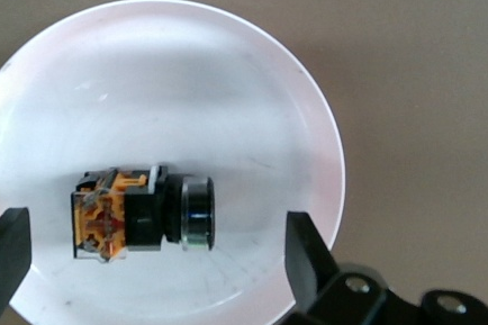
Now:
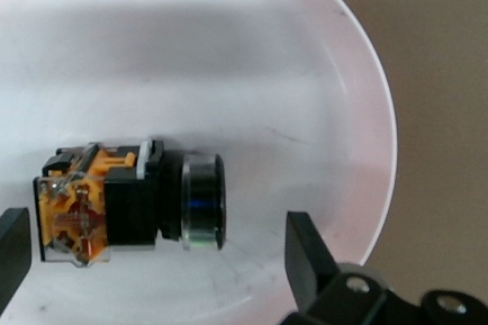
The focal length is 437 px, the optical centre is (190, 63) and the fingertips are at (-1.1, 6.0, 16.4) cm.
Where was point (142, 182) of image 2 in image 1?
[152, 196]
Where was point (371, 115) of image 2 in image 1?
[325, 147]
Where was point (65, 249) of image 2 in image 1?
[92, 248]
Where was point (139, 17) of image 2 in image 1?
[151, 71]
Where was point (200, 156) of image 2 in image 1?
[196, 178]
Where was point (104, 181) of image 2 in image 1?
[123, 195]
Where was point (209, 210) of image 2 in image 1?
[202, 219]
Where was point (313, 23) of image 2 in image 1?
[279, 75]
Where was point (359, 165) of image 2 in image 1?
[317, 188]
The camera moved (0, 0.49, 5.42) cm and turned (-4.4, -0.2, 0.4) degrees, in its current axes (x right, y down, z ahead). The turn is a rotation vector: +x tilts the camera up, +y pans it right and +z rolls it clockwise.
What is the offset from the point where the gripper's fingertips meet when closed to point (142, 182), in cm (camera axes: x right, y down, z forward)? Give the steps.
Match in image 1: (152, 196)
Lens distortion: small
Without the rotation = (152, 196) rotated by (4.4, 0.2, -0.4) degrees = (155, 160)
Shift in y = 160 - 182 = -22 px
Pixels from centre = 160 - 63 = 97 px
Depth = (focal length · move down - pixels from centre · move ahead) / shift = (437 · 0.49 - 97 · 5.42) / (-22) = (214.13 - 525.74) / (-22) = -311.61 / (-22) = 14.2 cm
Right of the camera = (x - centre x) · depth / focal length = (142 - 190) · 14.2 / 437 = -1.6 cm
Down from the camera = (y - centre y) · depth / focal length = (182 - 63) · 14.2 / 437 = 3.9 cm
Offset = (right, down, depth) - fingertips = (-1.6, 3.9, 14.2) - (-1.1, 6.0, 16.4) = (-0.5, -2.1, -2.2) cm
Between the fingers? no
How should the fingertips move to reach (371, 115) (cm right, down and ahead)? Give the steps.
Match in image 1: (325, 147)
Lens distortion: small
Without the rotation = (325, 147) rotated by (4.4, 0.2, -0.4) degrees = (326, 112)
Shift in x = 326 - 371 = -45 px
Pixels from centre = 326 - 190 = 136 px
Depth = (focal length · move right - pixels from centre · move ahead) / shift = (437 · 0 - 136 · 5.42) / (-45) = (0 - 737.12) / (-45) = -737.12 / (-45) = 16.4 cm
Right of the camera = (x - centre x) · depth / focal length = (371 - 190) · 16.4 / 437 = 6.8 cm
Down from the camera = (y - centre y) · depth / focal length = (115 - 63) · 16.4 / 437 = 2.0 cm
Offset = (right, down, depth) - fingertips = (6.8, 2.0, 16.4) - (-1.1, 6.0, 16.4) = (7.9, -4.0, 0.0) cm
Between the fingers? no
